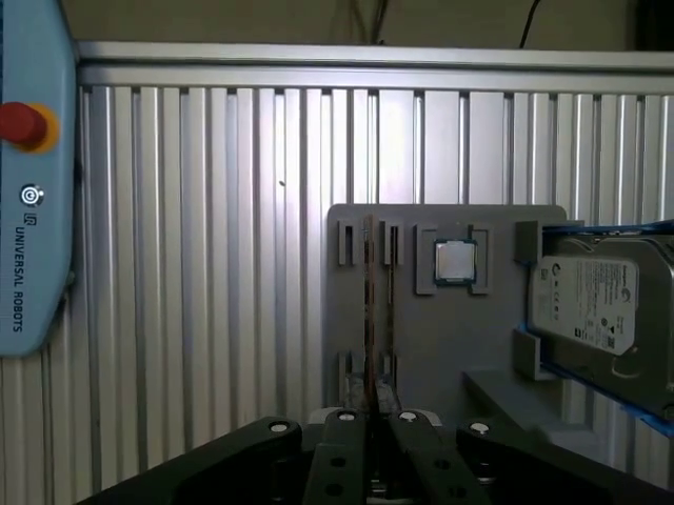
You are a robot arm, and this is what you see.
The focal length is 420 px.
Q: Which word wrongly describes where the hard drive is relative to the processor chip near x=453, y=260, left or right?
A: left
Q: Scanning the photo from the right edge inward, does the processor chip near x=453, y=260 show up earlier than the hard drive?
A: no
